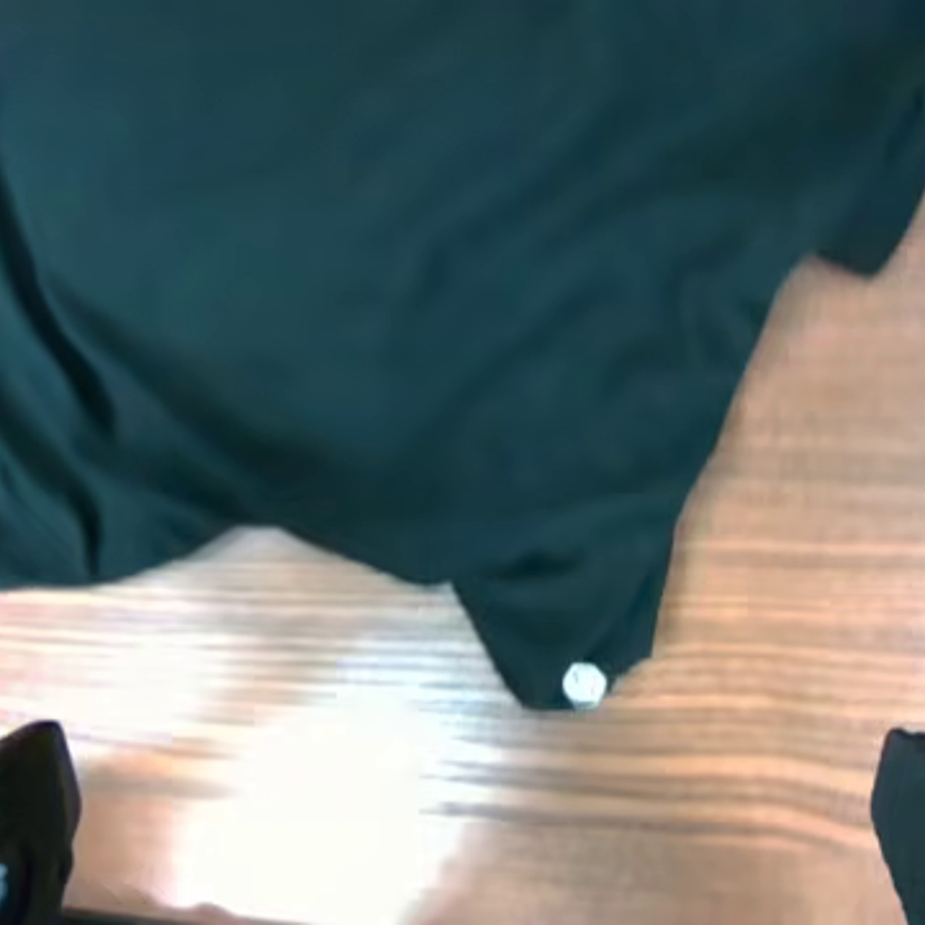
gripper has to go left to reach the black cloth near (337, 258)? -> yes
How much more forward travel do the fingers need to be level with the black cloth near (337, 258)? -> 12.9 inches
